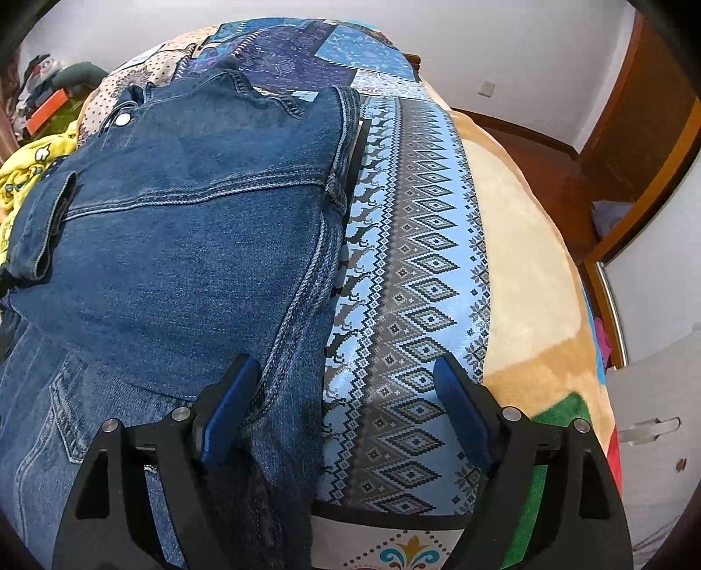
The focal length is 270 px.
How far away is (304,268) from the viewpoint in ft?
0.39

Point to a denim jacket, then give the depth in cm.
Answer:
(184, 210), 12.6 cm

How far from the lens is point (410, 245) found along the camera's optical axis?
5.38 inches

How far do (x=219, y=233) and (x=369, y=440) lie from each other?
0.12 m

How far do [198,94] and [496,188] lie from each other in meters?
0.28

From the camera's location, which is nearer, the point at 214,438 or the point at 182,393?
the point at 214,438

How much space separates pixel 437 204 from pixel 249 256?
10.9cm

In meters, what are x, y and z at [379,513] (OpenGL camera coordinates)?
(0.015, -0.090, -0.081)

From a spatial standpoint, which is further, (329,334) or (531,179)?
(531,179)

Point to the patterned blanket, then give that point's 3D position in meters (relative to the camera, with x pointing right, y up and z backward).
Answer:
[412,272], at (0.034, 0.009, -0.129)

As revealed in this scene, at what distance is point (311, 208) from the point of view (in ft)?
0.41

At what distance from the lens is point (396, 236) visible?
141 mm

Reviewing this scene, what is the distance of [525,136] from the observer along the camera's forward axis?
1232mm

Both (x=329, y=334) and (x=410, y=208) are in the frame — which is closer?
(x=329, y=334)

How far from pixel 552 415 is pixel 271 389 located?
13.1cm

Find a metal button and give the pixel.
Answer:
(122, 118)

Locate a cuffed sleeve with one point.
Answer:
(39,223)

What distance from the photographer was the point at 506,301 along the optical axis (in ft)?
0.39

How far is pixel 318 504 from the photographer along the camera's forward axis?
0.281 feet

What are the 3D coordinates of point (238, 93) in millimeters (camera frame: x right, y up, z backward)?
(-97, 185, -191)

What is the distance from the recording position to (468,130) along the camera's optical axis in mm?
212
